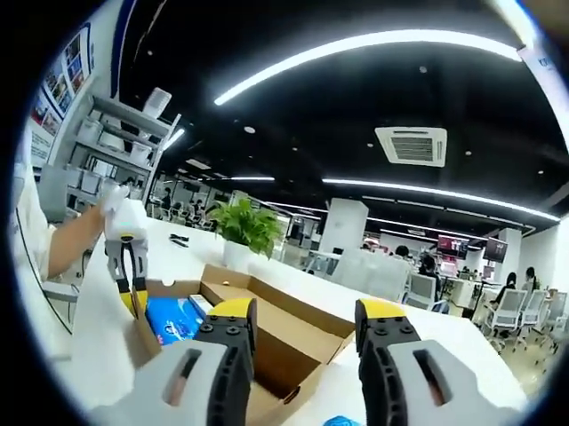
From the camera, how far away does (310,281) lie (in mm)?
1031

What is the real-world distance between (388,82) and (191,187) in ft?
18.307

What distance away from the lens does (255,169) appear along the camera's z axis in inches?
191.80

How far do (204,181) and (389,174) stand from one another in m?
4.965

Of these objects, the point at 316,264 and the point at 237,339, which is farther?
the point at 316,264

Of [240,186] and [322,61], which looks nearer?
[322,61]

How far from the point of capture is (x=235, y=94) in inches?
82.40

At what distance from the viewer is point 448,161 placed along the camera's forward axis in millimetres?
2141

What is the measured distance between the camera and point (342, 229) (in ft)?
17.021

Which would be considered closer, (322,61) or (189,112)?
(322,61)

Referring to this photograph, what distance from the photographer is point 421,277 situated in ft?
6.306

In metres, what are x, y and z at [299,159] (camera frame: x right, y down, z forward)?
(-0.011, -1.226, 3.900)

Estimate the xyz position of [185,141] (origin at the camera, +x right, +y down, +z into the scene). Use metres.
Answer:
(-3.073, -2.016, 4.068)

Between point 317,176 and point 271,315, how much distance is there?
4242 millimetres

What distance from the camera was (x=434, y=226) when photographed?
423.9 cm

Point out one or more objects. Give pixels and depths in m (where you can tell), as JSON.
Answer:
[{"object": "open box", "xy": [284, 342], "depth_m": 0.213}, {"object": "lid", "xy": [283, 309], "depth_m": 0.395}, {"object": "potted green plant", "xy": [250, 226], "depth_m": 0.815}, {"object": "white table", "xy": [444, 337]}, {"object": "blue pack", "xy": [172, 319], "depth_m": 0.207}]

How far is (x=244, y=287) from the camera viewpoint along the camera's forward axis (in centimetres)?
44.7

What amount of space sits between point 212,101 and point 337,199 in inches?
160.33
